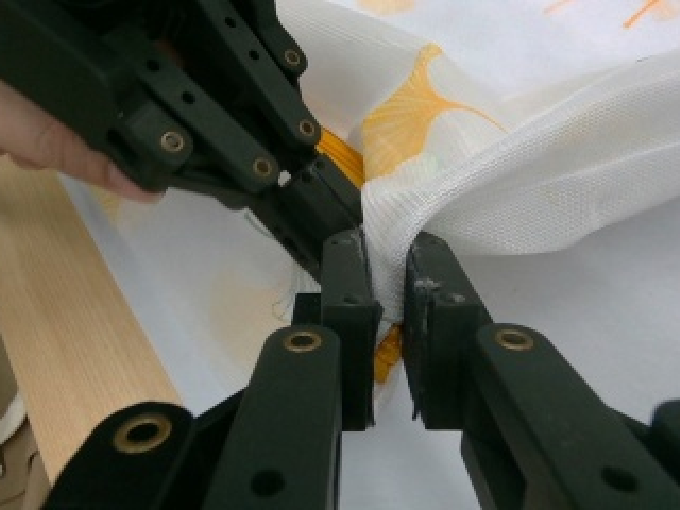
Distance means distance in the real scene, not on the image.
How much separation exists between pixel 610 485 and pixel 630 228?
0.131m

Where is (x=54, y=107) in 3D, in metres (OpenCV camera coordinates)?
(-0.066, -0.034, 0.109)

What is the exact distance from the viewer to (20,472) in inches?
7.77

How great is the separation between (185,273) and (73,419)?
0.073 m

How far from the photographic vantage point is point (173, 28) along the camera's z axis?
0.128 metres

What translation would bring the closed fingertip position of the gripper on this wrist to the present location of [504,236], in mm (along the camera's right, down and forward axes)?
(35, -12, 19)

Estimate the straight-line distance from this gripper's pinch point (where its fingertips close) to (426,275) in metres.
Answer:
0.025

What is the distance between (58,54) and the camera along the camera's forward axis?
99 millimetres

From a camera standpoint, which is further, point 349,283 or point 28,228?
point 28,228

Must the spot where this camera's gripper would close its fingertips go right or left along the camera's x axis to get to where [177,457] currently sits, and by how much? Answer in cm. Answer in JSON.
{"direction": "left", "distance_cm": 3.1}

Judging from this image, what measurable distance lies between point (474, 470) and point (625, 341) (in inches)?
3.73

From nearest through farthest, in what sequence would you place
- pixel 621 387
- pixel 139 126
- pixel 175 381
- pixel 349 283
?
1. pixel 349 283
2. pixel 139 126
3. pixel 621 387
4. pixel 175 381

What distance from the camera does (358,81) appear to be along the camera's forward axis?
0.531 feet

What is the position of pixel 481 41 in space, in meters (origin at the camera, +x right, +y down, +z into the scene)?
(0.066, -0.099, 0.212)

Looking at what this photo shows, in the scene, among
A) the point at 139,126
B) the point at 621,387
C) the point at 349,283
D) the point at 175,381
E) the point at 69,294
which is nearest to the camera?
the point at 349,283

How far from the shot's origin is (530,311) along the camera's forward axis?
15.2 centimetres

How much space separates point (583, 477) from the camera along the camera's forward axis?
0.047 metres

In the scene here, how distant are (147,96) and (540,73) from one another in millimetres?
161

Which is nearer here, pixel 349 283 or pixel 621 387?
pixel 349 283

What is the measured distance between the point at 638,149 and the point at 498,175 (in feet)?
0.193

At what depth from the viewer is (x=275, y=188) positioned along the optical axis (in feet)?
0.434

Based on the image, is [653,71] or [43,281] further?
[43,281]

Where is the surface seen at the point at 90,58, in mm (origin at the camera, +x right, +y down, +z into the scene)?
(-53, -42, 99)

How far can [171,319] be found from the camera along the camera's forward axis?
0.196 metres

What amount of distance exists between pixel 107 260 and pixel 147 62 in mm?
137

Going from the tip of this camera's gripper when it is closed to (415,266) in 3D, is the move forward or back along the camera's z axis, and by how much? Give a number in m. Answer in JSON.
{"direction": "back", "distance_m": 0.021}

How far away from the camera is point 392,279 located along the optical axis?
0.102 metres
